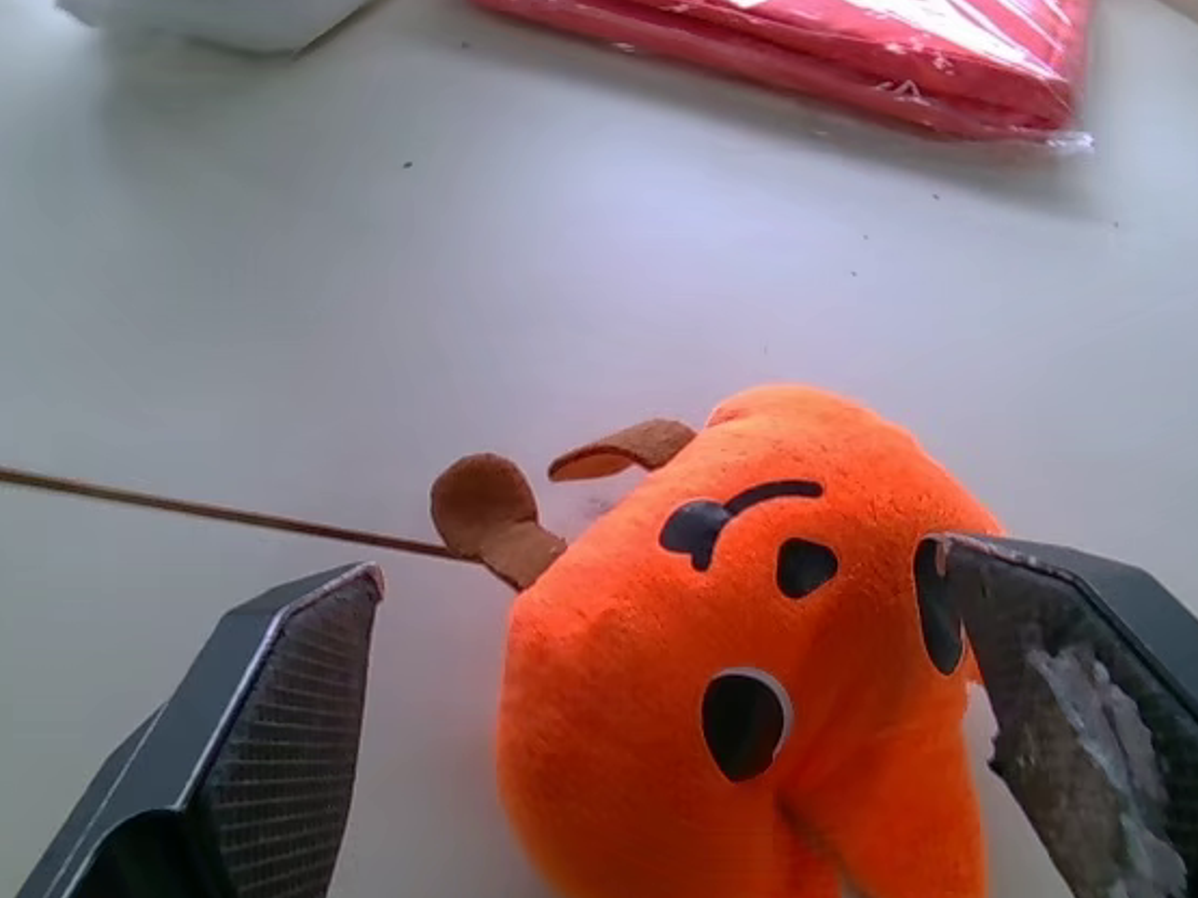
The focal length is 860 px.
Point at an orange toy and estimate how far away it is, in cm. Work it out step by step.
Pixel: (760, 661)
Edge pixels: (508, 642), (966, 685)
Span in pixels = √((966 − 508)² + (685 − 642)²) = 460 px
True span ≈ 6.5 cm
Depth = focal length × true span / span in pixels = 860 × 6.5 / 460 = 12.2 cm
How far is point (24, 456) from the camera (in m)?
0.163
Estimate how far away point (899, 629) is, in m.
0.116
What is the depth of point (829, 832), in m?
0.119
